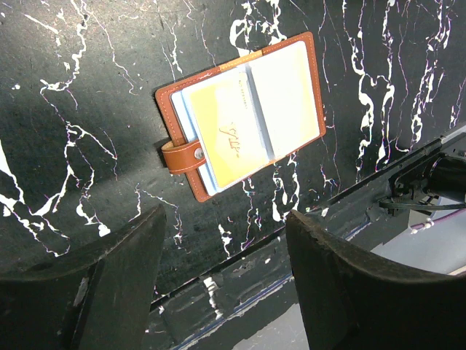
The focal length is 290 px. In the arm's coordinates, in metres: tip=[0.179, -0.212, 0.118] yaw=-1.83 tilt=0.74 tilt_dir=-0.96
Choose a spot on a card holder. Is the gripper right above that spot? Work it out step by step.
Card holder: pixel (180, 152)
Where the gripper would land: (167, 168)
Gap right in the picture ≈ 0.009 m
Gap up in the picture ≈ 0.014 m
Picture right, in the arm's axes = (cos(yaw), sin(yaw)) = (cos(-1.83), sin(-1.83)) = (-0.256, -0.967)
Picture up, in the arm's axes = (-sin(yaw), cos(yaw)) = (0.967, -0.256)
Move = gap right × picture right + gap up × picture up = 0.009 × (-0.256, -0.967) + 0.014 × (0.967, -0.256) = (0.011, -0.012) m
Target = tip + move = (0.179, -0.212) + (0.011, -0.012) = (0.190, -0.224) m
Distance to move = √(0.011² + (-0.012)²) = 0.016 m
Lined up (within 0.02 m)? 0.016 < 0.02, so yes
